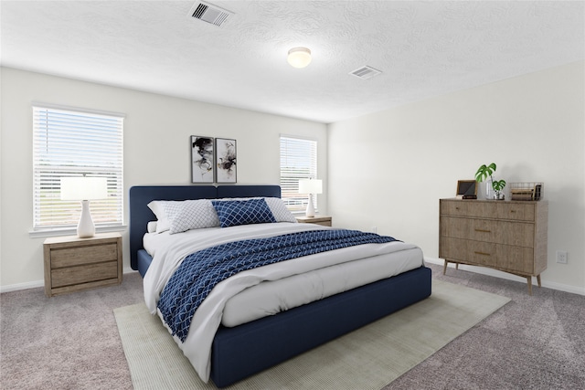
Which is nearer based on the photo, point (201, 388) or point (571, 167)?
point (201, 388)

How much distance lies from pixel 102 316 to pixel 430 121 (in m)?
4.58

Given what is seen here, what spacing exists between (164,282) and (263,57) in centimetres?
224

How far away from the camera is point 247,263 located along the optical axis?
1.99 m

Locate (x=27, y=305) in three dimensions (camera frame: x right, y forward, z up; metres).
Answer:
(-2.49, 2.80, -1.04)

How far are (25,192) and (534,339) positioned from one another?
16.1 feet

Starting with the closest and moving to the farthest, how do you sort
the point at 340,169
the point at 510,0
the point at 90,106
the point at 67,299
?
1. the point at 510,0
2. the point at 67,299
3. the point at 90,106
4. the point at 340,169

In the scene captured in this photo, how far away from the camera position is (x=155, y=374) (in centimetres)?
178

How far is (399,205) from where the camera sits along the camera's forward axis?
476 centimetres

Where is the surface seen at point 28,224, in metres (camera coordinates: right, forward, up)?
(-2.89, 3.28, -0.32)

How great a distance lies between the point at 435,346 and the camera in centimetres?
206

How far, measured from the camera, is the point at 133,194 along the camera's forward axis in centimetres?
376

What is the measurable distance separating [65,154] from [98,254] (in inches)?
48.7

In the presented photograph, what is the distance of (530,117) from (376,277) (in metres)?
2.76

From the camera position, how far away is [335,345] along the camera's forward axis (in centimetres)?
208

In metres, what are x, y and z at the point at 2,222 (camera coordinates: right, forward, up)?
(-3.05, 3.14, -0.29)

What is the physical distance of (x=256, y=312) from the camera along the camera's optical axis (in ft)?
5.77

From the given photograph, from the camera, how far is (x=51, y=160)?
338 centimetres

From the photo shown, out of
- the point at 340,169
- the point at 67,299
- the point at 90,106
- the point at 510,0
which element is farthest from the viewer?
the point at 340,169

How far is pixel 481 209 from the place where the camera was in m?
3.38

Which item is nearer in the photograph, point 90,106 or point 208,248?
point 208,248

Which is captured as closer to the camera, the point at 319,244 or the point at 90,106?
the point at 319,244

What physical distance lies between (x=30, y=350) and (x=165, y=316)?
37.9 inches
